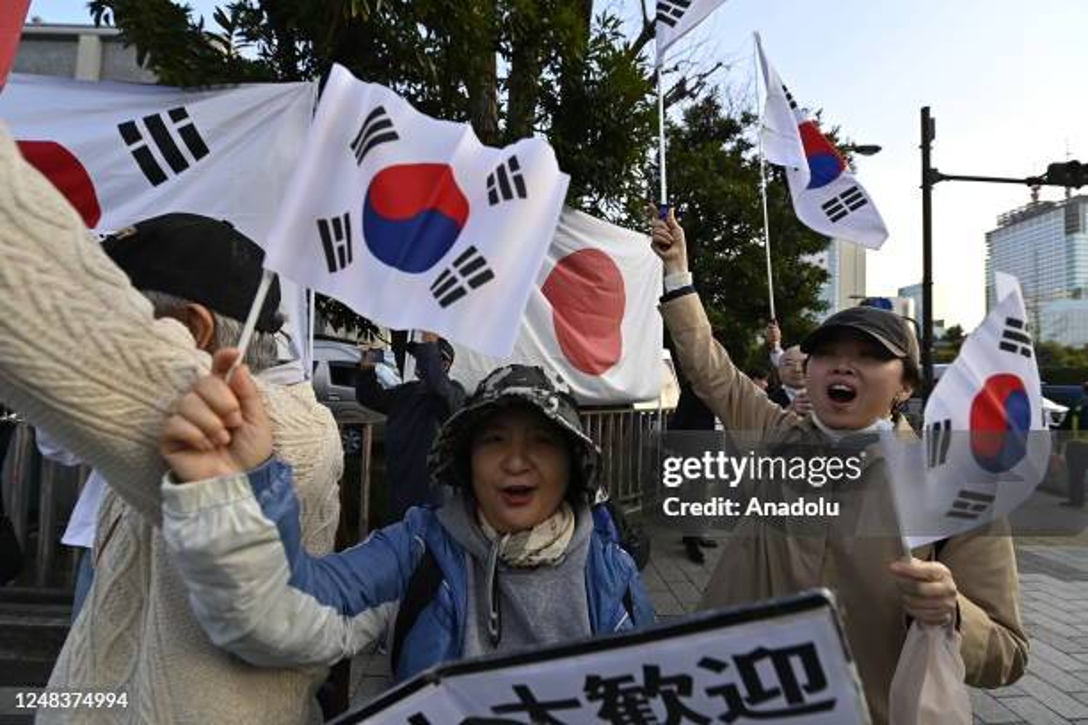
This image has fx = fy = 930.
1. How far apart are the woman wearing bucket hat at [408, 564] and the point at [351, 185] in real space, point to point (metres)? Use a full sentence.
The woman wearing bucket hat at [408, 564] and the point at [351, 185] are 0.7m apart.
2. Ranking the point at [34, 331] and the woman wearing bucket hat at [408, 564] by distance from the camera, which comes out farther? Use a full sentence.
Comparing the woman wearing bucket hat at [408, 564] and the point at [34, 331], the more distant object is the woman wearing bucket hat at [408, 564].
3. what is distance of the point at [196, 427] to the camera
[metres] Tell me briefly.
The camera depth at the point at [196, 427] is 1.2m.
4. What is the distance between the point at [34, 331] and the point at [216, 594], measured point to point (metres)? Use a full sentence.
The estimated distance from the point at [216, 594] to the point at [34, 331] is 0.4m.
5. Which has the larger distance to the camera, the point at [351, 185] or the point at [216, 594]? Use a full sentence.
Of the point at [351, 185] and the point at [216, 594], the one sitting further away is the point at [351, 185].
